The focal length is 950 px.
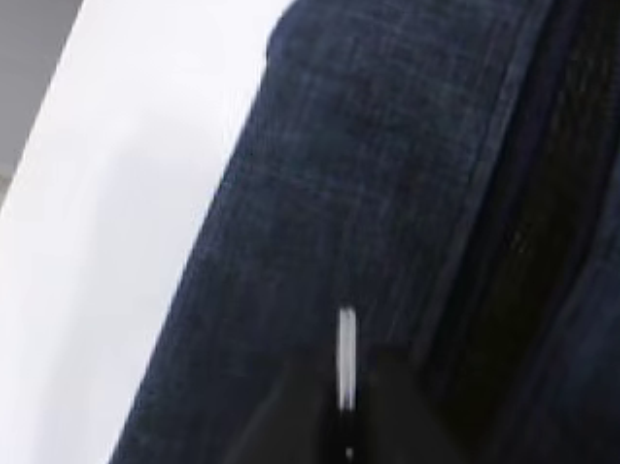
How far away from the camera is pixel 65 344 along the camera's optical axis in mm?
657

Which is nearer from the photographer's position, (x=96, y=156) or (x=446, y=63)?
(x=446, y=63)

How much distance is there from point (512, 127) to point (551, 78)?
1.0 centimetres

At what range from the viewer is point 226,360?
0.618ft

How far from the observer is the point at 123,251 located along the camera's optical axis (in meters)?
0.631

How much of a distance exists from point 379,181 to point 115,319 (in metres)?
0.462

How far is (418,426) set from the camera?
0.097 metres

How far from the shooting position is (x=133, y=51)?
2.313ft

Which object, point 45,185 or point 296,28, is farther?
point 45,185

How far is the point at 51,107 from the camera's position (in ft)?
2.606

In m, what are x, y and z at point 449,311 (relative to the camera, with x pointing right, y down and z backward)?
(0.025, 0.014, -0.171)

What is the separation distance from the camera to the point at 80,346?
639mm

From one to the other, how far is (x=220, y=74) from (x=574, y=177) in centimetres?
45.6

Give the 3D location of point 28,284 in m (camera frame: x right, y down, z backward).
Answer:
(-0.213, 0.039, -0.735)

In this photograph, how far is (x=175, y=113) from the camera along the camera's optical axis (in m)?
0.627

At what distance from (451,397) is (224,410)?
0.148 feet

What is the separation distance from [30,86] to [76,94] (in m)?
0.757

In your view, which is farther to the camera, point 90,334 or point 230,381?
point 90,334

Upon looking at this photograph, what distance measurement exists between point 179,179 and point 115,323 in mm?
100

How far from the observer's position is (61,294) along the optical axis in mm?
685

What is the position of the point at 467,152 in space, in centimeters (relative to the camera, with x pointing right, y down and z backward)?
(2.8, -1.4, -16.9)
